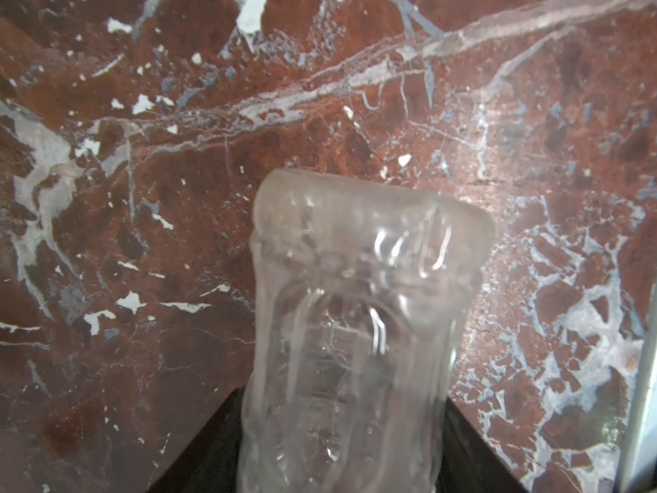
Query: Which is the far one, the spot at pixel (602, 89) or the spot at pixel (214, 355)?
[a] the spot at pixel (214, 355)
[b] the spot at pixel (602, 89)
Result: [a]
Query: If you stretched a string from the spot at pixel (304, 83) straight to the spot at pixel (214, 355), how long would it be?
[a] 11.8 cm
[b] 6.5 cm
[c] 3.6 cm
[d] 2.0 cm
Result: [a]
Query: Tell me how far into the scene the spot at pixel (191, 360) sits, measured from the camera.
[a] 6.4 cm
[b] 13.4 cm
Result: [b]
